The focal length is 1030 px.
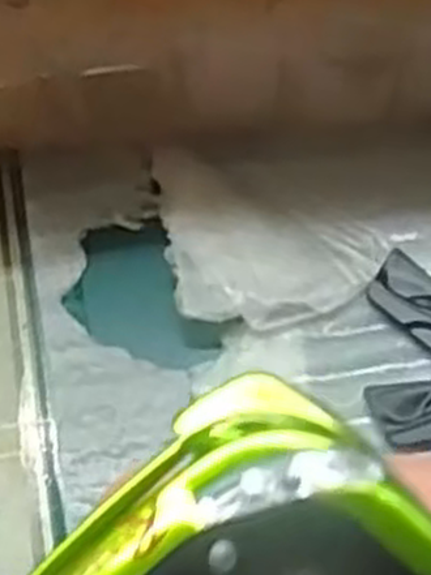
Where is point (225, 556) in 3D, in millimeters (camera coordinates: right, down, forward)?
(1, 25, 92)

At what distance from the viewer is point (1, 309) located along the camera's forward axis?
0.892ft

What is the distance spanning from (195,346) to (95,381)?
0.03 metres

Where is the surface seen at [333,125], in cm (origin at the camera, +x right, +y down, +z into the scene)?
(3.2, -4.3, 28.0)

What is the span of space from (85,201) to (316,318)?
0.07 m

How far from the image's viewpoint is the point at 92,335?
0.27 meters

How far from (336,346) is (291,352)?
12 millimetres

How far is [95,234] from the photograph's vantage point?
10.99 inches

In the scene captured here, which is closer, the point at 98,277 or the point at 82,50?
the point at 82,50

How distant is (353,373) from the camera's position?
259 millimetres

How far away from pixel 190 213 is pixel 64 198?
0.123 ft

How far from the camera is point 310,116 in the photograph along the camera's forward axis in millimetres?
276

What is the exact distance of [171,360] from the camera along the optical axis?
0.26 meters

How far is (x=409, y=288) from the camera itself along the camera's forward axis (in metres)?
0.27

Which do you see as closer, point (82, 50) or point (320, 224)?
point (82, 50)

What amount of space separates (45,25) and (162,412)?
0.314 feet

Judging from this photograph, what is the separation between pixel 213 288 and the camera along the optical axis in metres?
0.26

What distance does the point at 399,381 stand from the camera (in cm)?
25.6

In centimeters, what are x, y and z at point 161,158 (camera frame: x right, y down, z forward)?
(-1.5, -3.5, 28.4)
